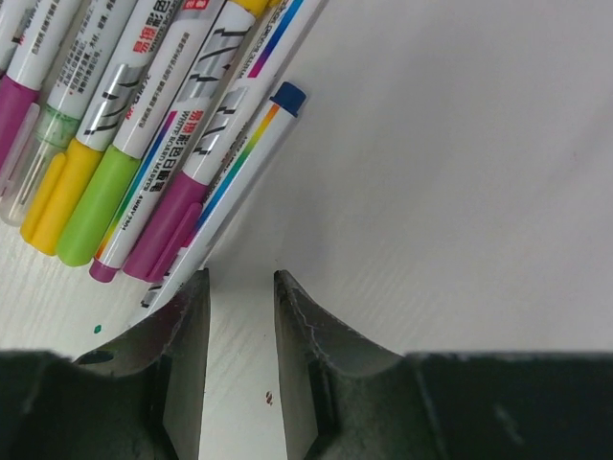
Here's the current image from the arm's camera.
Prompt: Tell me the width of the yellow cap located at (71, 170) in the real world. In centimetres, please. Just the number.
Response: 1.2

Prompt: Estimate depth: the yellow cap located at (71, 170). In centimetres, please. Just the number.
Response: 13.2

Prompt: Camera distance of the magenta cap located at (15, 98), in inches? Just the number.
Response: 5.0

